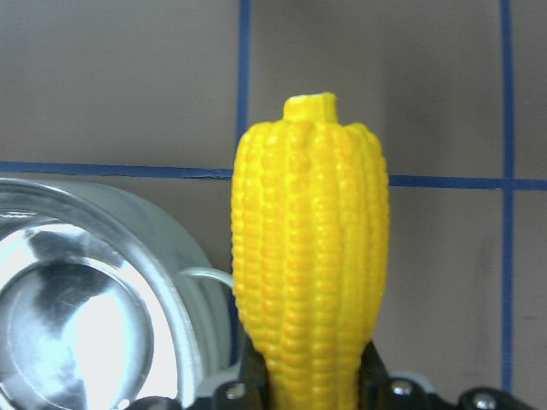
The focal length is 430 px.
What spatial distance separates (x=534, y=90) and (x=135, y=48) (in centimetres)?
36.5

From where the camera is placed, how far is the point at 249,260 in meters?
0.132

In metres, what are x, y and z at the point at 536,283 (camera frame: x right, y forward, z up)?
(0.234, 0.379, -0.070)

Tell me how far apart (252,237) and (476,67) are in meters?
0.347

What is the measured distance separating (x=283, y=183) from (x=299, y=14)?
0.312 m

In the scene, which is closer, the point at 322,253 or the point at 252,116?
the point at 322,253

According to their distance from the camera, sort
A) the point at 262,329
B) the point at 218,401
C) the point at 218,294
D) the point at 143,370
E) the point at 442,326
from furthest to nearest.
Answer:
the point at 442,326
the point at 143,370
the point at 218,294
the point at 262,329
the point at 218,401

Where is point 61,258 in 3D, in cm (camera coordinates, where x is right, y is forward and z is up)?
(-16.7, 33.7, -4.2)

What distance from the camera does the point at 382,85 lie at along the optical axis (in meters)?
0.385

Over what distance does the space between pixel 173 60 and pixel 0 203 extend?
0.195 metres

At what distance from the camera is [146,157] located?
0.381 meters

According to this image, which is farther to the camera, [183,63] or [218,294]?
[183,63]

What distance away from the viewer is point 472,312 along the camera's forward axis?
1.240ft

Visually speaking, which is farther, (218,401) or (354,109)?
(354,109)

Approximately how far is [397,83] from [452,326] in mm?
223

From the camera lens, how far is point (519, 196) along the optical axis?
382mm

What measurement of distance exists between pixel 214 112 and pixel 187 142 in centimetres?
3.6

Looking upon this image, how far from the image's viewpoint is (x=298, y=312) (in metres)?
0.125

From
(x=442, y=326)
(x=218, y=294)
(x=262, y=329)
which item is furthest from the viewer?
(x=442, y=326)

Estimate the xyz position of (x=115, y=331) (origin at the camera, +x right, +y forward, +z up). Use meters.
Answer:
(-0.127, 0.342, -0.101)

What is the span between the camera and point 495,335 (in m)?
0.377

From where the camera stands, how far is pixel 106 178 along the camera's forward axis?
379mm

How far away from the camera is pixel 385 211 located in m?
0.136
